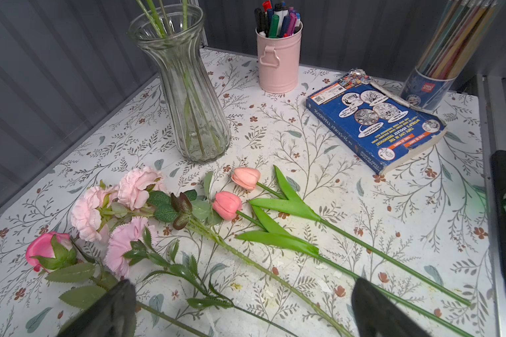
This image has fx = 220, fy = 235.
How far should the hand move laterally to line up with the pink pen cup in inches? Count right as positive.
+2.8
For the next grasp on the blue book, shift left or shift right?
right
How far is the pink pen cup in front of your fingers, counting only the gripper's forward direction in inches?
16.3
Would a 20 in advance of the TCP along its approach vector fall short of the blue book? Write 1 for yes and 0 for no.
0
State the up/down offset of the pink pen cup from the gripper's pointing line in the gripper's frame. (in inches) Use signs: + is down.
-2.9
